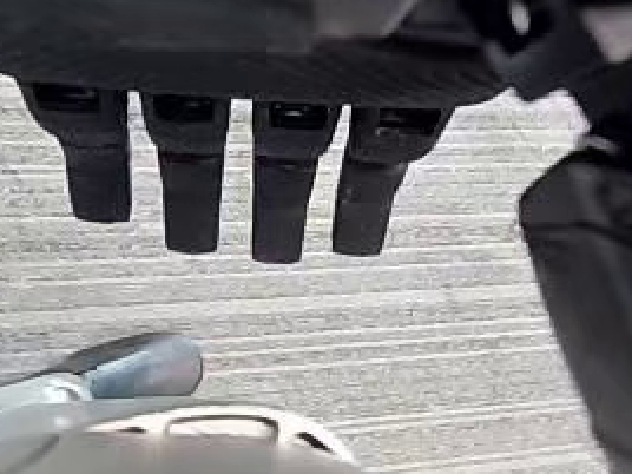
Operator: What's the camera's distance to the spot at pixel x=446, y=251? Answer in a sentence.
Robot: Seen from the camera, the spot at pixel x=446, y=251 lies at a depth of 0.705 m.
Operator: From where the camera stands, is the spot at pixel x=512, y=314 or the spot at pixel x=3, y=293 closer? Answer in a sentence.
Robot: The nearer to the camera, of the spot at pixel x=512, y=314 and the spot at pixel x=3, y=293, is the spot at pixel x=3, y=293.
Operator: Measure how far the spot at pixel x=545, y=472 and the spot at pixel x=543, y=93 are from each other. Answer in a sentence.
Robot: Measured point to point, the spot at pixel x=545, y=472 and the spot at pixel x=543, y=93 are 0.721 m apart.
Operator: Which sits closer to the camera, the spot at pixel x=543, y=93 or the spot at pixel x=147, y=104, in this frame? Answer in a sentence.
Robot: Between the spot at pixel x=543, y=93 and the spot at pixel x=147, y=104, the one more in the foreground is the spot at pixel x=543, y=93.
